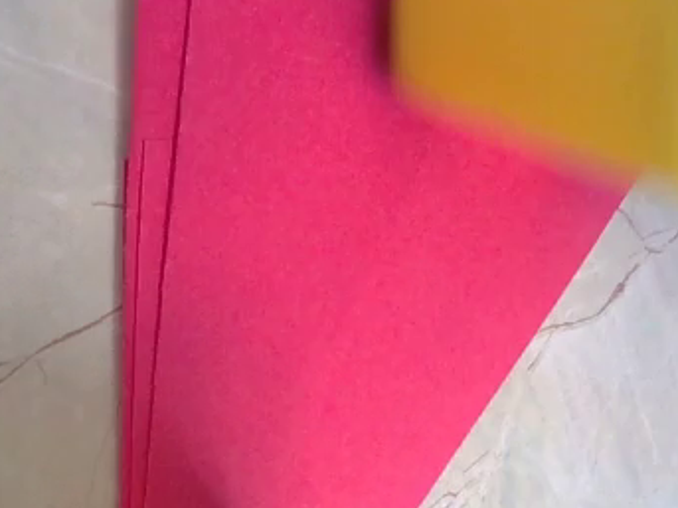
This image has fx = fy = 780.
<question>What is the depth value of the paper @ (340, 254), in centimeters? Round it.</question>
<answer>The paper @ (340, 254) sits 10 cm from the camera.</answer>
<question>please estimate depth for the spot at (153, 309)
Report lengths in centimeters. Round it.</question>
<answer>The z-distance from the camera to the spot at (153, 309) is 8 cm.</answer>
<question>From the camera, how far is the spot at (198, 309), in centimeters? Round it.</question>
<answer>In this image, the depth of the spot at (198, 309) is roughly 9 cm.</answer>
<question>Tell me how far into the scene the spot at (4, 263) sits, measured from the camera. Report lengths in centimeters. Round it.</question>
<answer>In camera coordinates, the spot at (4, 263) has a depth of 7 cm.</answer>
<question>I'd like to know the distance between the paper @ (340, 254) and the spot at (271, 28). Report lengths in centimeters. Round it.</question>
<answer>Going straight from the paper @ (340, 254) to the spot at (271, 28) covers 3 cm.</answer>
<question>From the viewpoint of this shot, is the spot at (346, 127) under 20 cm away?</question>
<answer>yes</answer>
<question>Depth difference? the spot at (590, 497) vs. the spot at (271, 28). Report lengths in centimeters. Round it.</question>
<answer>Relative to the camera, the spot at (590, 497) is deeper than the spot at (271, 28) by 6 cm.</answer>
